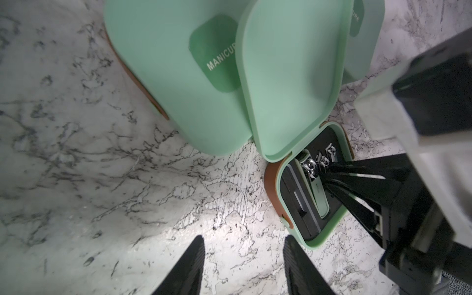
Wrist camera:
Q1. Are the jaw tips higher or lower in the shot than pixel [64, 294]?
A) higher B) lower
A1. A

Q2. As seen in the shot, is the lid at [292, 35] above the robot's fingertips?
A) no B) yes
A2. B

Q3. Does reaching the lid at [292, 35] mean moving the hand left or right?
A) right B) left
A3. A

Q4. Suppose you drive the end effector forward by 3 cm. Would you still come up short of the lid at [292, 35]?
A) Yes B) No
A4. A

